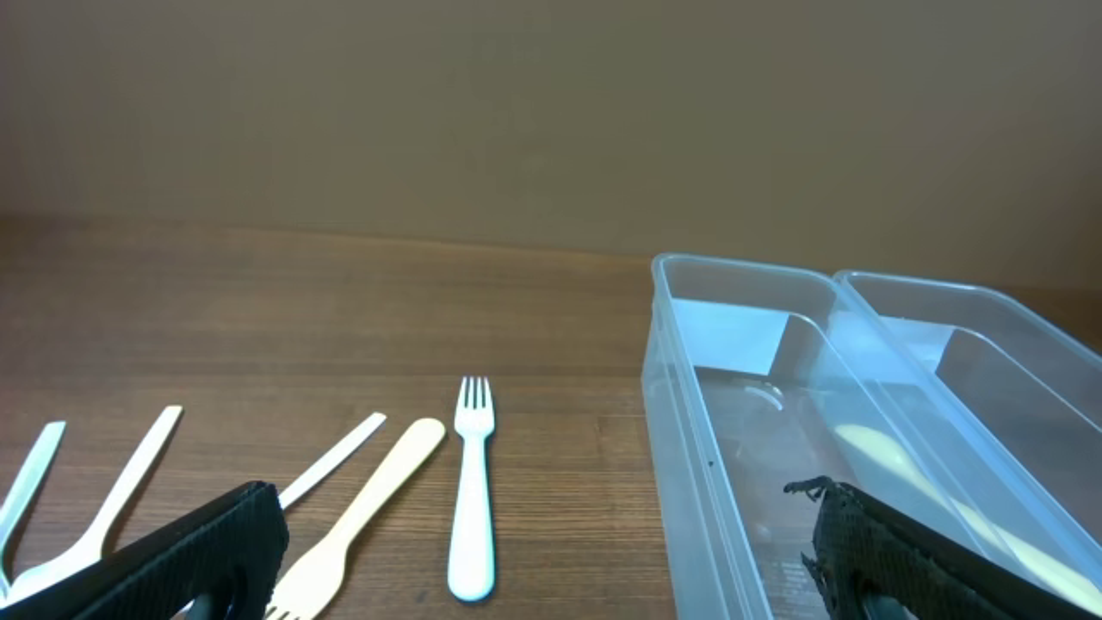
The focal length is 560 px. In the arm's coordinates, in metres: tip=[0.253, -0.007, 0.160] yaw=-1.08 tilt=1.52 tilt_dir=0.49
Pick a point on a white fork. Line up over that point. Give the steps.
White fork: at (472, 526)
Where the gripper would land: below the image
Error right in the image: about -0.023 m
Error up in the image: about 0.133 m
Image right, in the arm's axes = (cos(yaw), sin(yaw)) = (cos(-1.08), sin(-1.08)) = (0.471, -0.882)
Image up, in the arm's axes = (-sin(yaw), cos(yaw)) = (0.882, 0.471)
Move = error right * image right + error up * image up = -0.023 * (0.471, -0.882) + 0.133 * (0.882, 0.471) = (0.106, 0.083) m
Target = tip + move = (0.253, -0.007) + (0.106, 0.083) = (0.359, 0.076) m
Distance to move = sqrt(0.106^2 + 0.083^2) = 0.135 m
Lined up before moving (within 0.02 m)? 0.135 >= 0.02, so no
